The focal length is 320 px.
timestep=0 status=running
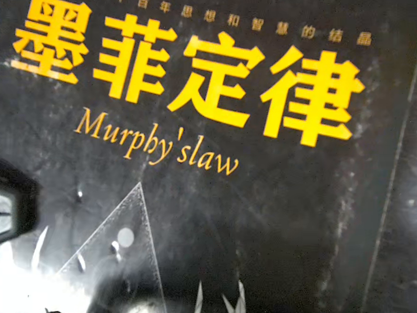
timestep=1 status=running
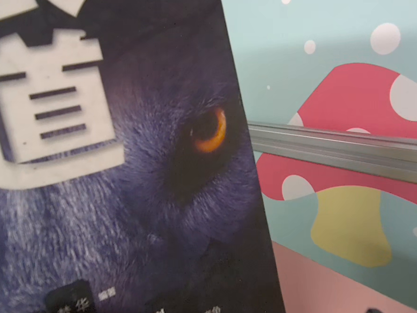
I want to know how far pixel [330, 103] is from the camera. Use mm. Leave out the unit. 375
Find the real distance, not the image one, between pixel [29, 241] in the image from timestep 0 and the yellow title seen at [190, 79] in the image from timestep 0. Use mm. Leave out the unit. 81
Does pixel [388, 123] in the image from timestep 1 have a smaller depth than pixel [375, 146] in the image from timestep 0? Nope.
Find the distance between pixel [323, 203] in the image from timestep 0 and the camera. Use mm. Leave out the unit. 94
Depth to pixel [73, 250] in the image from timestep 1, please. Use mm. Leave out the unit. 99
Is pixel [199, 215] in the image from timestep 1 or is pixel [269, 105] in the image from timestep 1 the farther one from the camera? pixel [269, 105] in the image from timestep 1
